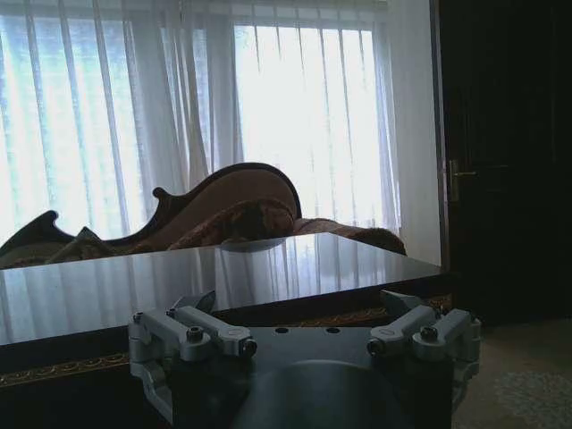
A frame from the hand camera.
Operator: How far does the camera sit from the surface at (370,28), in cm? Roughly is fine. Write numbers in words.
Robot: Two hundred eighty-three centimetres
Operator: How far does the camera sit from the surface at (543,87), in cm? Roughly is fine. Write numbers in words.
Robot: One hundred ninety-one centimetres
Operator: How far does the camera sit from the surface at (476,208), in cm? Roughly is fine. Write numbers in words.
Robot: One hundred ninety-five centimetres
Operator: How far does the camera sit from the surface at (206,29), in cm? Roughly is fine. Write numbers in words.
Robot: Two hundred fifty-one centimetres
